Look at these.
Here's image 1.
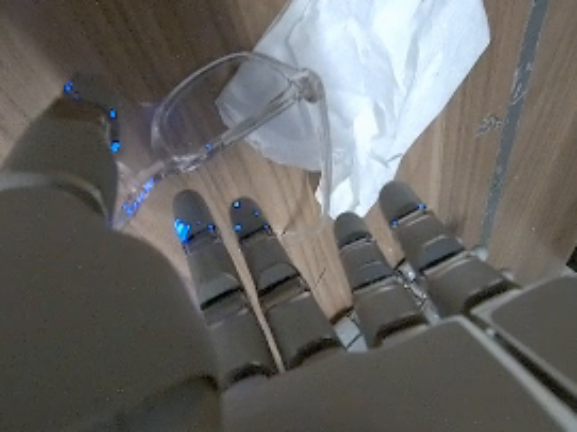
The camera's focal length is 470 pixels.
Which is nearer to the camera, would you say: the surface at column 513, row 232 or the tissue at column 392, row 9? The tissue at column 392, row 9.
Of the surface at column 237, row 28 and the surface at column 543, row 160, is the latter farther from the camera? Yes.
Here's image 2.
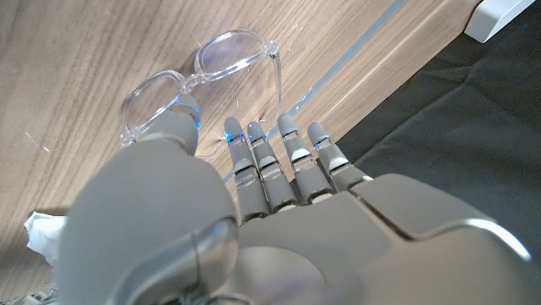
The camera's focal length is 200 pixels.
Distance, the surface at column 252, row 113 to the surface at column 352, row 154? 0.332 m.
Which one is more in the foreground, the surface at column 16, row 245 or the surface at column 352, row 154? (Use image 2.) The surface at column 16, row 245.
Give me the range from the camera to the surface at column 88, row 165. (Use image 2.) 0.199 m.
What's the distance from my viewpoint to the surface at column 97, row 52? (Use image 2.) 0.140 m.
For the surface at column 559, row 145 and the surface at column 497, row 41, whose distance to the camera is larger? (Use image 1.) The surface at column 559, row 145.
